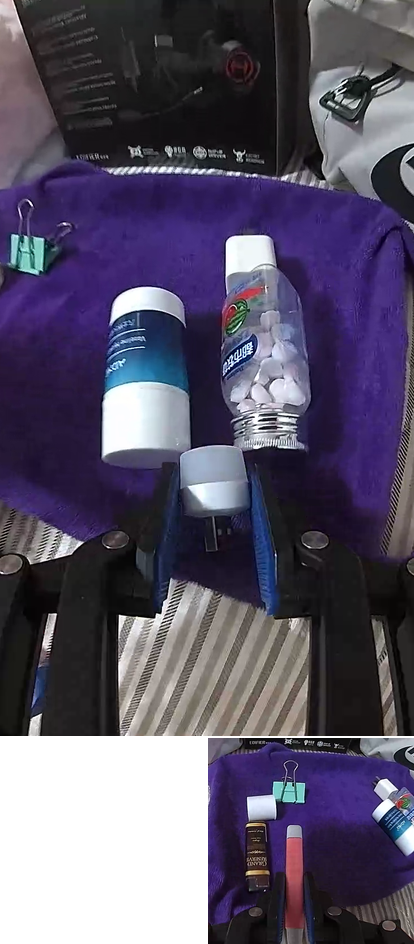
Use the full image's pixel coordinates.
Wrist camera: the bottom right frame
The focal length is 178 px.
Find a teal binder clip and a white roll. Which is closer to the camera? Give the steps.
Teal binder clip: pixel (289, 791), depth ≈ 22.1 cm
White roll: pixel (261, 807), depth ≈ 18.7 cm
Comparison: 18.7 < 22.1
Closer: white roll
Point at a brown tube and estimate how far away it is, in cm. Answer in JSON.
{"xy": [257, 854], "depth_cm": 17.1}
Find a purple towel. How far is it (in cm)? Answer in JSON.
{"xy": [339, 839], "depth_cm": 20.6}
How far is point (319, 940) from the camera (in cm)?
6.7
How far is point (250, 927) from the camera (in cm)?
6.9
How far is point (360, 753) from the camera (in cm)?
35.4
